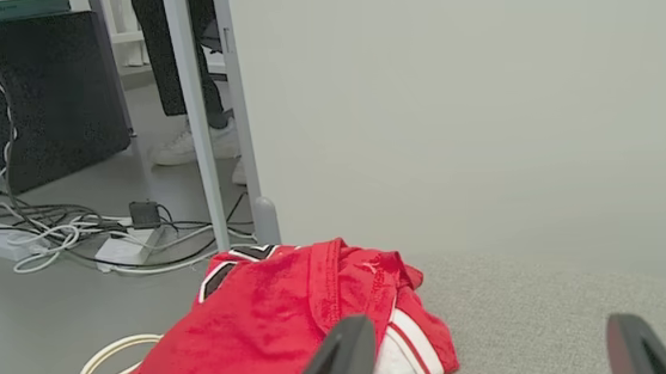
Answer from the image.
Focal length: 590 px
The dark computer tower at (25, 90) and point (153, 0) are 0.44 m apart.
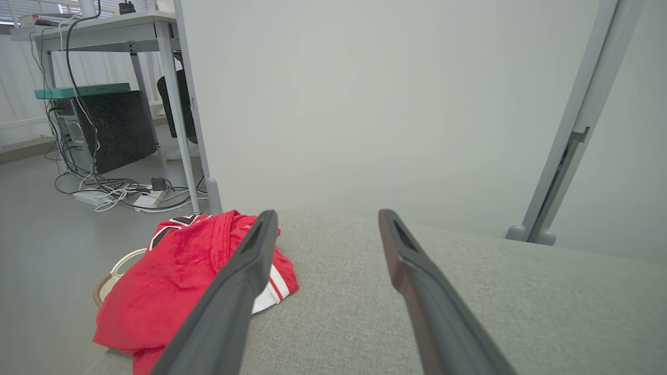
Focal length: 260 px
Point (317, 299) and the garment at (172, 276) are 0.14 m apart.
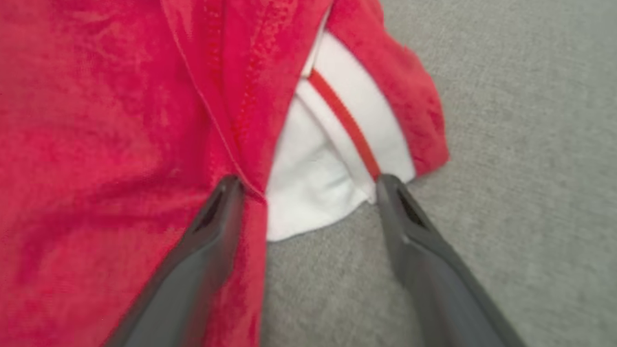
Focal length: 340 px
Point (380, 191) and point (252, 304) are 0.04 m apart.
